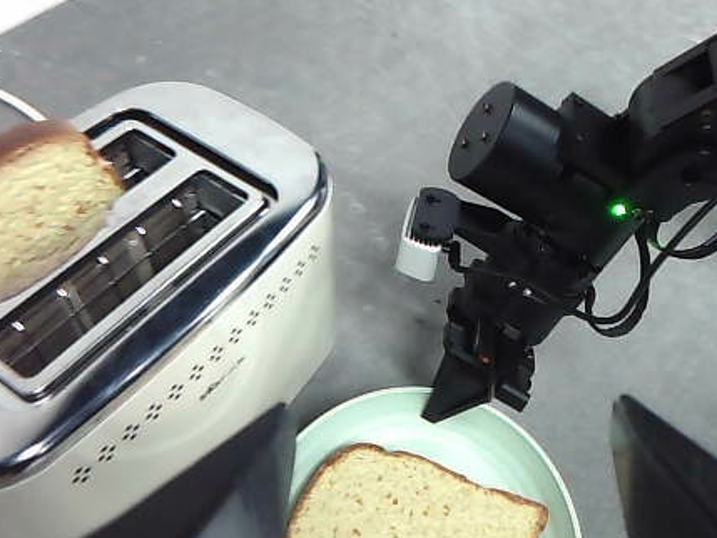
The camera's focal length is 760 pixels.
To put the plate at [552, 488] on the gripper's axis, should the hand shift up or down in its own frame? down
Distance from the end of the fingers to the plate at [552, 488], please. about 16.3 inches
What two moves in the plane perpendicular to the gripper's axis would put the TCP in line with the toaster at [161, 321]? left by 5.5 inches, then down by 3.6 inches
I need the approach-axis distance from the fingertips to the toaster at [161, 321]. about 8.6 inches
